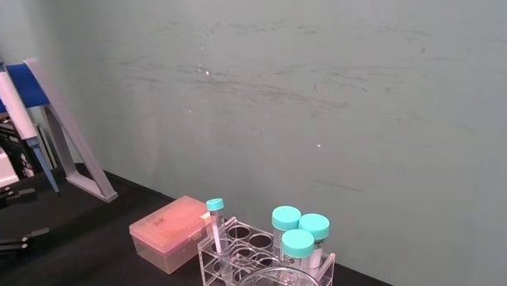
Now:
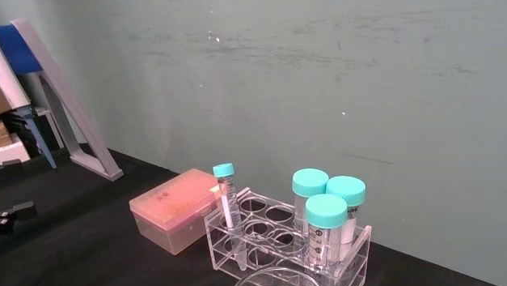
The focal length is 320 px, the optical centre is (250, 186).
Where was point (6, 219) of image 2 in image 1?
[26, 244]
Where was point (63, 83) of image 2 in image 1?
[67, 115]
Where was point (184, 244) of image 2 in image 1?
[178, 264]
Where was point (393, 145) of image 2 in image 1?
[361, 175]
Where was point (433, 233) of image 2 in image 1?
[395, 253]
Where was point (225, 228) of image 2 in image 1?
[214, 252]
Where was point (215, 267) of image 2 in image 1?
[205, 285]
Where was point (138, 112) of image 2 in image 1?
[128, 131]
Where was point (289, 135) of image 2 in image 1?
[270, 161]
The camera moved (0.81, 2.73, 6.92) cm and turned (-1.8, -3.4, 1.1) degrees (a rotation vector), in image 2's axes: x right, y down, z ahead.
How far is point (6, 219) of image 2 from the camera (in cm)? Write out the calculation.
Match in image 1: (26, 244)
Lens distortion: small
Without the rotation = (26, 244) rotated by (1.8, 3.4, -1.1) degrees = (55, 236)
Shift in x = 55 − 6 = 49 px
Pixels from centre = 55 − 250 = -195 px
Depth = (focal length × move right − pixels from centre × move ahead) ÷ shift = (320 × 0.81 − (-195) × 6.92) ÷ 49 = (259.2 − (-1349.4)) ÷ 49 = 1608.6 ÷ 49 = 32.8 cm
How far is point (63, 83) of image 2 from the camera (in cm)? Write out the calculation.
Match in image 1: (67, 115)
Lens distortion: small
Without the rotation = (67, 115) rotated by (1.8, 3.4, -1.1) degrees = (89, 110)
Shift in y = 110 − 83 = 27 px
Pixels from centre = 110 − 186 = -76 px
Depth = (focal length × move down − pixels from centre × move ahead) ÷ shift = (320 × 2.73 − (-76) × 6.92) ÷ 27 = (873.6 − (-525.92)) ÷ 27 = 1399.52 ÷ 27 = 51.8 cm
